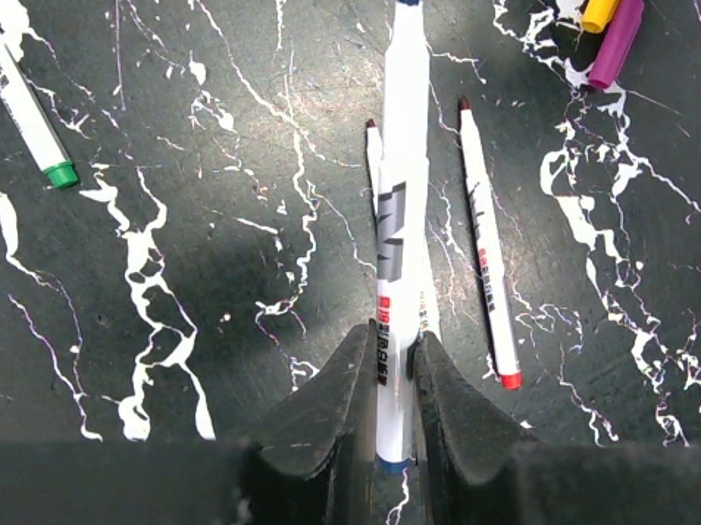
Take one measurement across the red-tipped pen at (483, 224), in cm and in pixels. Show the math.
Real size ≈ 13.5 cm
Opposite edges: (463, 96), (511, 389)
Apparent size = √((511 − 463)² + (389 − 96)²) = 297 px
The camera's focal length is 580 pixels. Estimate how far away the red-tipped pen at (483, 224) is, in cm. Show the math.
Distance = focal length × real size / apparent size = 580 × 13.5 / 297 = 26.4 cm
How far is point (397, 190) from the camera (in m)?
0.112
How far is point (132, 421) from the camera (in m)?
0.241
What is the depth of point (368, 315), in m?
0.259
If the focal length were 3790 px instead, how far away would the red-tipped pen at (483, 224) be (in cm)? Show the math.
Distance = focal length × real size / apparent size = 3790 × 13.5 / 297 = 172.3 cm
